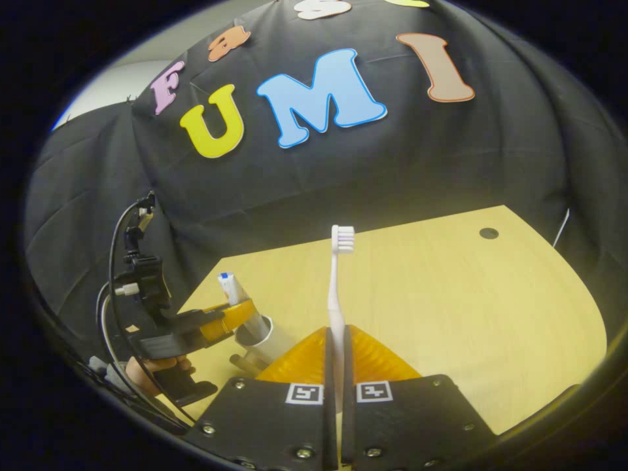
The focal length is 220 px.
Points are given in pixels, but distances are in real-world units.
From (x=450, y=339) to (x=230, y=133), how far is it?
93.9 cm

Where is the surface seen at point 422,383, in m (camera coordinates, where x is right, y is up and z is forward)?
(0.043, -0.070, 0.058)

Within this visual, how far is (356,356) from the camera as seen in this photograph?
0.318 feet

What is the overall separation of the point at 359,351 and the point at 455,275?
371mm

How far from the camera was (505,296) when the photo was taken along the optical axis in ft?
0.802

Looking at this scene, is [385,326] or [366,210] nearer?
[385,326]

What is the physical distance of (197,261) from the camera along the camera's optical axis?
42.36 inches

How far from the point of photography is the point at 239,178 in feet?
2.531

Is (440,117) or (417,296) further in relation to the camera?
(440,117)

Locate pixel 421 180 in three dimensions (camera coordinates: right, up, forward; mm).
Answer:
(316, 192, 549)

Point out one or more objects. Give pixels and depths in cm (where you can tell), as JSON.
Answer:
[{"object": "white cup", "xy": [270, 339], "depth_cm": 26.0}, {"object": "pale toothbrush", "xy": [333, 294]}, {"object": "wooden desktop", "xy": [440, 294], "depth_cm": 33.1}]

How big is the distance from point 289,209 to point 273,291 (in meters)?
0.364

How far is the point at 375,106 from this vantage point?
468 millimetres

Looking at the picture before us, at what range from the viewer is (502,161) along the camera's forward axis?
40.0cm

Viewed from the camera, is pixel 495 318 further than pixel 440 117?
No

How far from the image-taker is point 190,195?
2.901 ft

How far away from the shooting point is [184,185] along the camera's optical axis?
2.839 ft

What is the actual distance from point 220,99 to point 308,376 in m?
0.949
